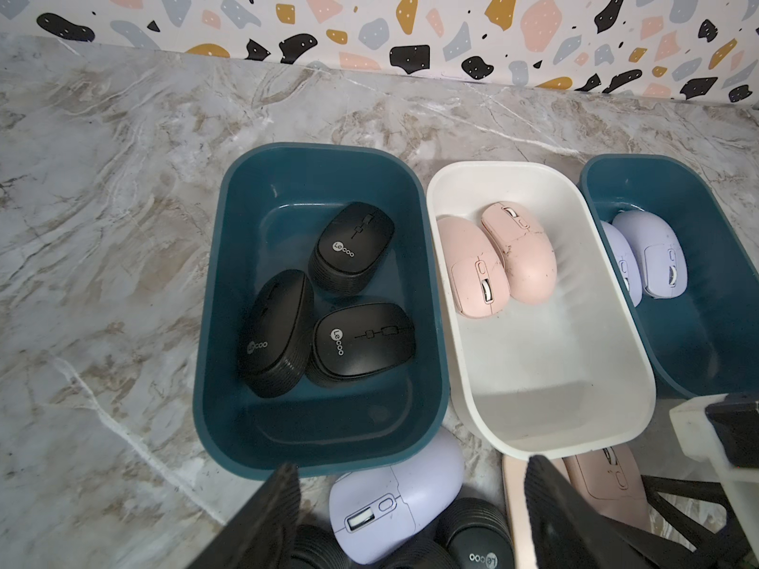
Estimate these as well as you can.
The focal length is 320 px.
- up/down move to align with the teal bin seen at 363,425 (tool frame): 12 cm down
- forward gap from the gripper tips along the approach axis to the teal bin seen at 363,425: 13 cm
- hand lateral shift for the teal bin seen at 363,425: 4 cm to the left
